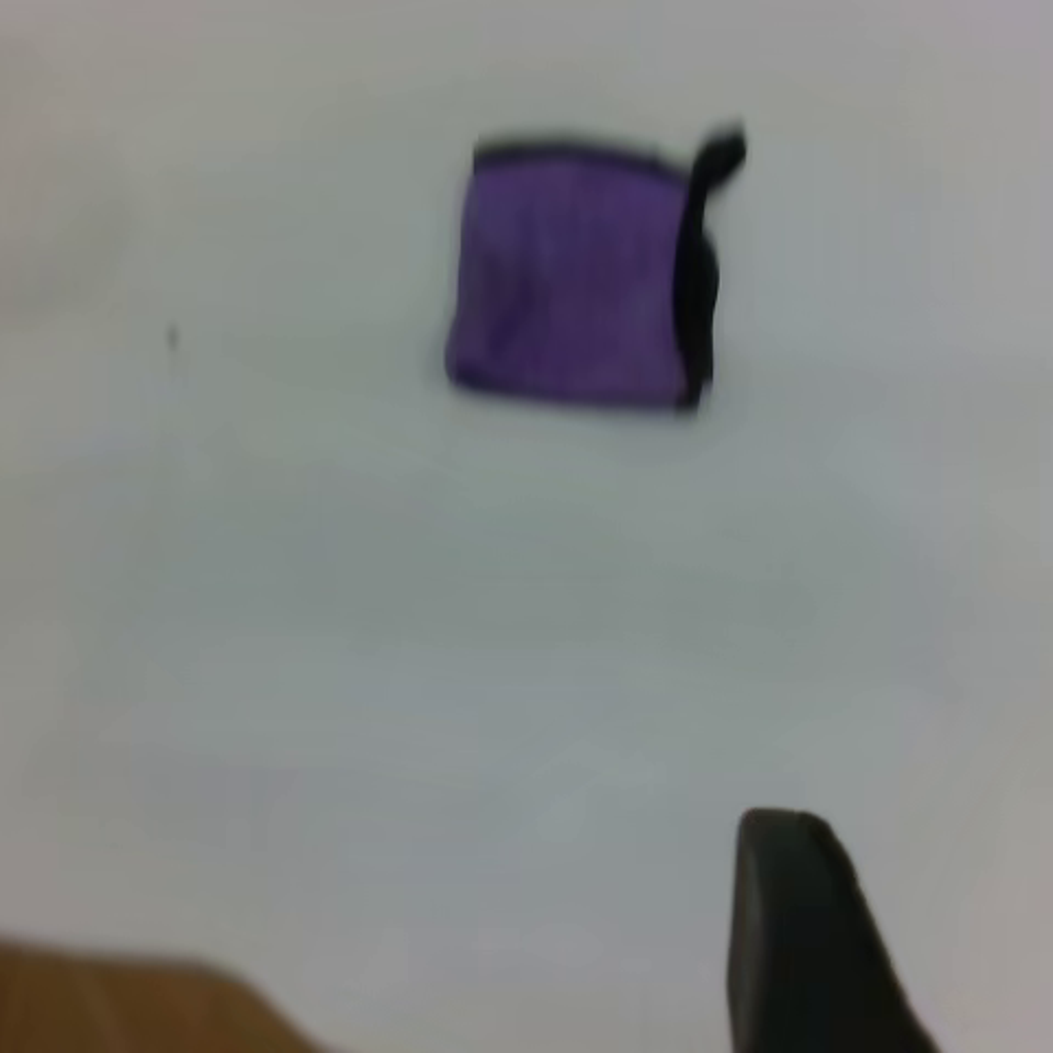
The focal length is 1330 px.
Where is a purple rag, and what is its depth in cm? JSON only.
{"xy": [589, 262], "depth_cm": 56.2}
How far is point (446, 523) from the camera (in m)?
0.522
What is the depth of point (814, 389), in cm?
54.1
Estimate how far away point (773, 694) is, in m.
0.488
